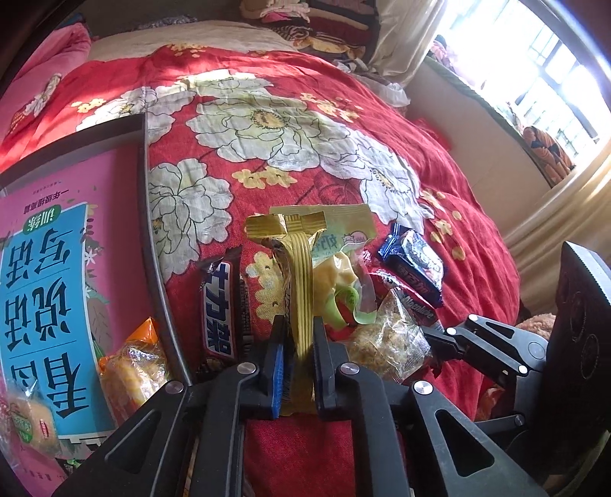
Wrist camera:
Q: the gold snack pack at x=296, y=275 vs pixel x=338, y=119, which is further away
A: pixel x=338, y=119
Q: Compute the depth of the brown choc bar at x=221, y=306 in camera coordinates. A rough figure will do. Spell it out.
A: twelve centimetres
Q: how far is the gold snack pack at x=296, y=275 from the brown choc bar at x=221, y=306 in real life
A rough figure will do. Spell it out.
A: five centimetres
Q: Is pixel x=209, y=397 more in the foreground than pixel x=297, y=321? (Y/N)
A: Y
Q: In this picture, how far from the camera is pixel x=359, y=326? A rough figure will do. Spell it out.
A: fourteen centimetres
